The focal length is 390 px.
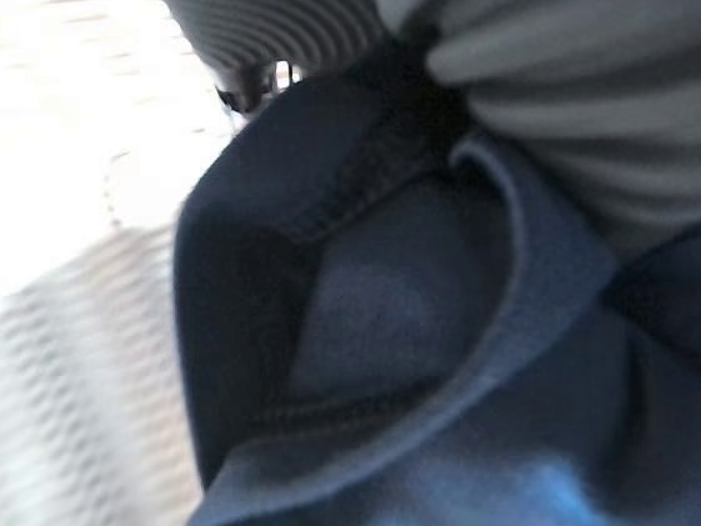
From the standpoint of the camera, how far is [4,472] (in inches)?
5.14

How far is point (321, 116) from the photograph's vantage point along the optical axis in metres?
0.07

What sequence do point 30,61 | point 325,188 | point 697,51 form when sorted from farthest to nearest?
point 30,61 → point 325,188 → point 697,51

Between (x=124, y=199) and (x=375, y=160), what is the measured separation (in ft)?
0.38

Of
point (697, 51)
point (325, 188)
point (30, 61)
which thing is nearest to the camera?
point (697, 51)

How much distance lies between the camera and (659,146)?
0.05 meters

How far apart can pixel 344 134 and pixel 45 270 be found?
13.7 cm

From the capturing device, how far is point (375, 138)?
70 millimetres

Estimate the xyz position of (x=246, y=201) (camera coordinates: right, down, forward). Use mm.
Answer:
(-18, -10, 68)

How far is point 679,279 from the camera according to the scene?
63 millimetres

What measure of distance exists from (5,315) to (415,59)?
0.16 m

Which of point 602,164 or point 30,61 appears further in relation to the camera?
point 30,61

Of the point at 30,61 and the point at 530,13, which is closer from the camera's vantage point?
the point at 530,13

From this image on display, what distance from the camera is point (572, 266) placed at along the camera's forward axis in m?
0.06

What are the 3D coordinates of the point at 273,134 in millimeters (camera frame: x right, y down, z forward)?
(-13, -22, 68)

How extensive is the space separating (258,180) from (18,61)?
0.387 ft

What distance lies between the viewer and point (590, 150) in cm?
5.3

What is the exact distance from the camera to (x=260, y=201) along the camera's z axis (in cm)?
6.8

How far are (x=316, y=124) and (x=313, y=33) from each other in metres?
0.01

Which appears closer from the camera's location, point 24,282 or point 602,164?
point 602,164

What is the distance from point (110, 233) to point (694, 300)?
0.17 m

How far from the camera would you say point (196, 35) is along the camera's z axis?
7.3 cm

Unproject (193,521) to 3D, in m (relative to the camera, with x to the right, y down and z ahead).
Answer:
(-0.025, 0.040, 0.058)
